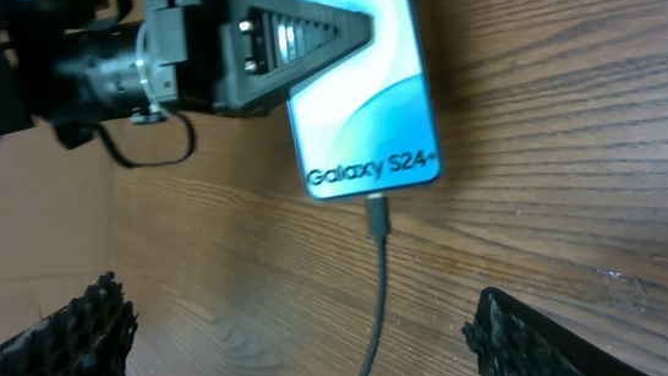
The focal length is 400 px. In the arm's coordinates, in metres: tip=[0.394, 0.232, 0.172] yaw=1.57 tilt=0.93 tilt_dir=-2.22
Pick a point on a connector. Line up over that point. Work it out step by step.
Connector: pixel (377, 214)
Spot straight below the gripper: (550, 244)
Offset right in the picture: about -0.062 m
Offset up in the picture: about 0.016 m
Picture right, in the arm's axes = (cos(yaw), sin(yaw)) = (cos(1.57), sin(1.57)) = (0.001, 1.000)
Picture up, in the arm's axes = (-sin(yaw), cos(yaw)) = (-1.000, 0.001)
Move = offset right * picture right + offset up * picture up = -0.062 * (0.001, 1.000) + 0.016 * (-1.000, 0.001) = (-0.016, -0.062) m
Goal = tip + move = (0.394, 0.232) + (-0.016, -0.062) = (0.378, 0.170) m
Length of the move = sqrt((-0.016)^2 + (-0.062)^2) = 0.064 m
Lined up to begin with (within 0.02 m)? 0.064 >= 0.02, so no
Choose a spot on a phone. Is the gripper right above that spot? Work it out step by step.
Phone: pixel (362, 90)
Spot straight below the gripper: (550, 244)
Offset right in the picture: about -0.058 m
Offset up in the picture: about 0.081 m
Picture right, in the arm's axes = (cos(yaw), sin(yaw)) = (cos(1.57), sin(1.57)) = (0.001, 1.000)
Picture up, in the arm's axes = (-sin(yaw), cos(yaw)) = (-1.000, 0.001)
Move = offset right * picture right + offset up * picture up = -0.058 * (0.001, 1.000) + 0.081 * (-1.000, 0.001) = (-0.081, -0.058) m
Goal = tip + move = (0.394, 0.232) + (-0.081, -0.058) = (0.313, 0.174) m
Length of the move = sqrt((-0.081)^2 + (-0.058)^2) = 0.100 m
Lined up (within 0.02 m)? 0.100 >= 0.02, so no
